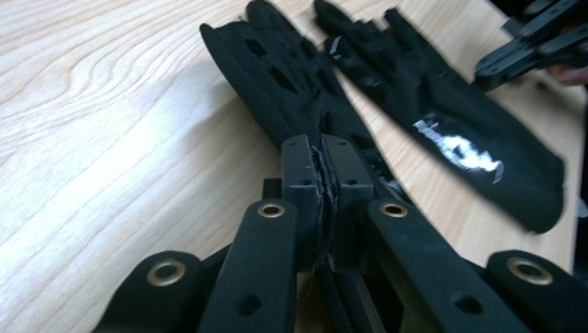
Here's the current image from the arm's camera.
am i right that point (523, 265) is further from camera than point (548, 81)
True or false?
False.
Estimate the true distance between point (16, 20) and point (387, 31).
Just about 23.6 cm.
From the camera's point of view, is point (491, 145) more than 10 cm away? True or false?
True.
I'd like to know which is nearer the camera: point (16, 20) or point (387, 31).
Point (16, 20) is in front.
